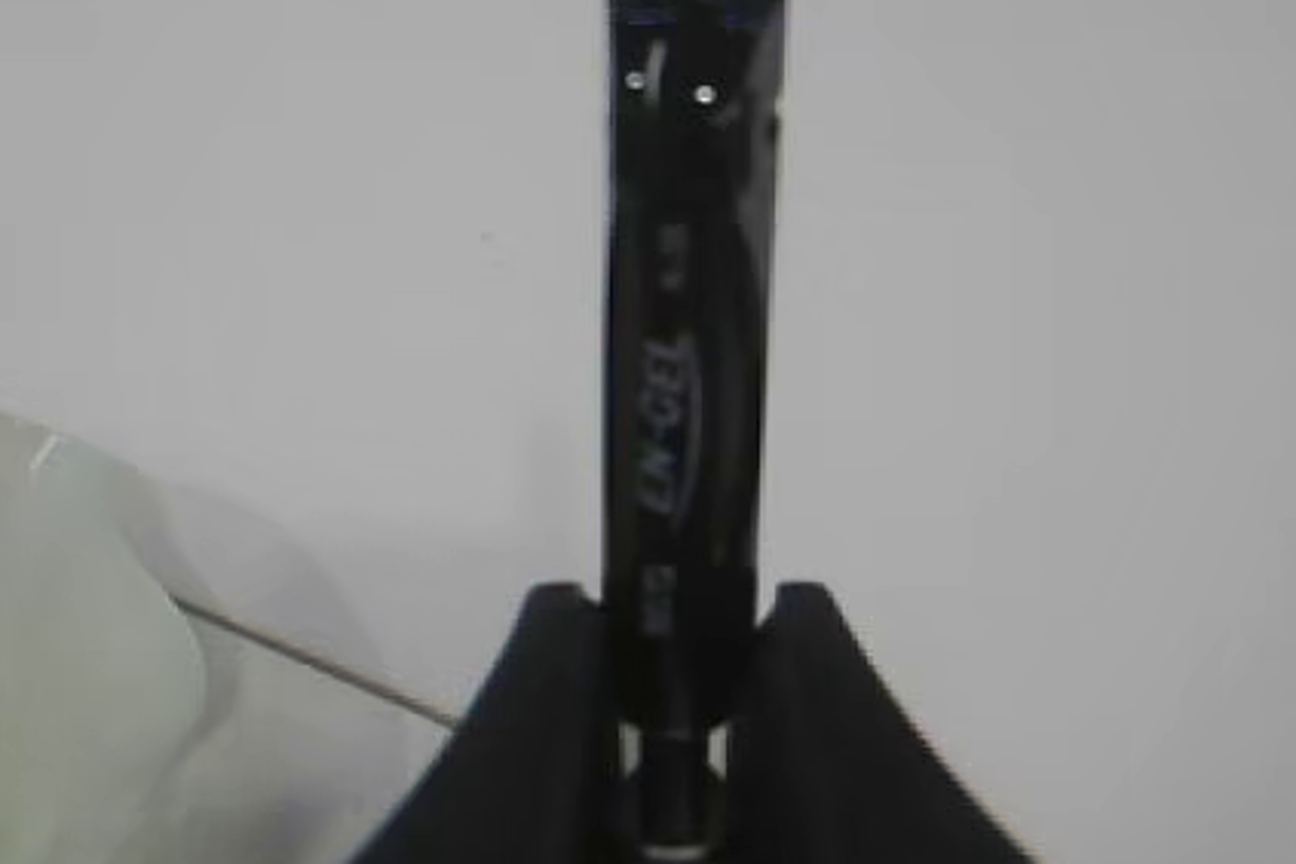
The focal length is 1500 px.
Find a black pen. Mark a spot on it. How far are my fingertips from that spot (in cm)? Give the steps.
Where the fingertips would meet: pixel (667, 628), depth: about 12.1 cm
Black pen: pixel (693, 10), depth: about 9.3 cm
Forward = object depth - fingertip depth = 9.3 - 12.1 = -2.8 cm
Right of the fingertips: about 0.2 cm
Down from the fingertips: about -4.4 cm
Straight-line distance = sqrt(forward^2 + right^2 + down^2) = sqrt((-2.8)^2 + 0.2^2 + (-4.4)^2) = 5.2 cm
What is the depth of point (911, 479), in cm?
45.1
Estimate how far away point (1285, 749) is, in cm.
39.3
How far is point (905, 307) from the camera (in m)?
0.505
